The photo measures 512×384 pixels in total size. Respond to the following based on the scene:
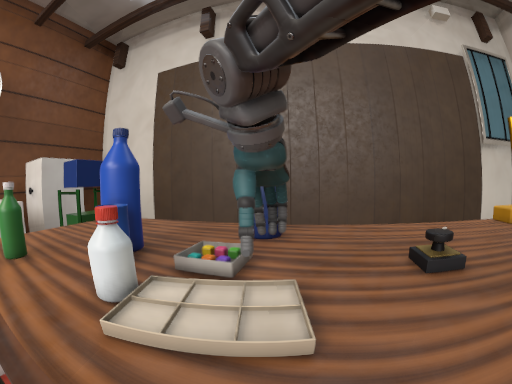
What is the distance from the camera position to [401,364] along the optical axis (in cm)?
13.2

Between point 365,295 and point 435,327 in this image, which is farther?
point 365,295

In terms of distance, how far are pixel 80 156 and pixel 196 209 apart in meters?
1.629

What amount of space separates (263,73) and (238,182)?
0.134 meters

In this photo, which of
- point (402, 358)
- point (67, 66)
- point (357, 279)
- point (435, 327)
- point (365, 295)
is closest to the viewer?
point (402, 358)

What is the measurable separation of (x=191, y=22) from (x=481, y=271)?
2.990 meters

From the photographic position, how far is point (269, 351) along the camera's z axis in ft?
0.566

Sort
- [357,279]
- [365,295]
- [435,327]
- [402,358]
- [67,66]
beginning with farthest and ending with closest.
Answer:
[67,66] → [357,279] → [365,295] → [435,327] → [402,358]

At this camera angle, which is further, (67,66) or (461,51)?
(67,66)

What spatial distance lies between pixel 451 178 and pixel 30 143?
3849 millimetres

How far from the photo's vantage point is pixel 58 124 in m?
1.769

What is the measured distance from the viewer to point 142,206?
7.546 ft

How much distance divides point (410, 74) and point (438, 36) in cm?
78.1

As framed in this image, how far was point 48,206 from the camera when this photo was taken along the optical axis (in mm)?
1260

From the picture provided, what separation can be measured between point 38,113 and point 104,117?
98.4 cm

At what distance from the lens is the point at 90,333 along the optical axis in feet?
0.565

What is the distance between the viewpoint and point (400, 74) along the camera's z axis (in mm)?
1477

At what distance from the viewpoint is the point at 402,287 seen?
0.904ft

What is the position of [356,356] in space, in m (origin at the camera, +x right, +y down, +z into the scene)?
(0.092, 0.151, 0.159)

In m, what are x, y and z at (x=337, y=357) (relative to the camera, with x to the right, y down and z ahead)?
(0.074, 0.151, 0.163)

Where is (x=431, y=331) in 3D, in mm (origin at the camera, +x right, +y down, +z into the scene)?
(187, 149, 162)

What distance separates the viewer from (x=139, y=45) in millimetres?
2268

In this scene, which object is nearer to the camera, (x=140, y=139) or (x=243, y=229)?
(x=243, y=229)
